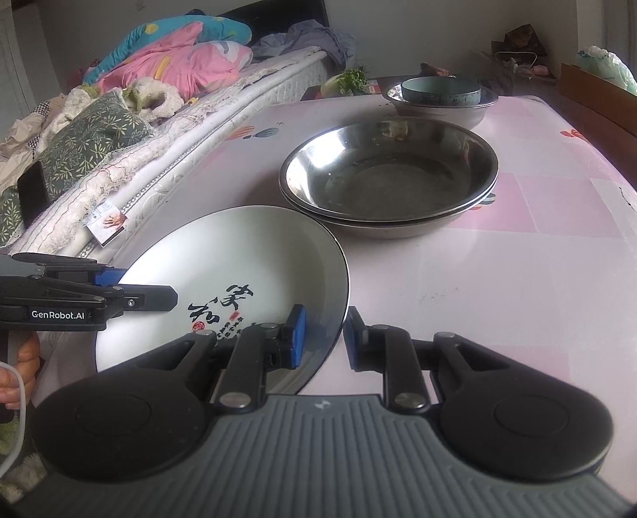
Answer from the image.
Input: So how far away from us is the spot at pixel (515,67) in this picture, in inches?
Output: 44.4 in
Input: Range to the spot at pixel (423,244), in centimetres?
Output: 21.7 cm
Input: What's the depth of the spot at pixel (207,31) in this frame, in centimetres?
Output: 97.7 cm
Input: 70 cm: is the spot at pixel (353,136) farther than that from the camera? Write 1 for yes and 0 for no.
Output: 0
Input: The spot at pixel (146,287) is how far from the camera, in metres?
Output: 0.166 m
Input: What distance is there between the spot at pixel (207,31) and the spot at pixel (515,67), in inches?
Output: 60.2 in
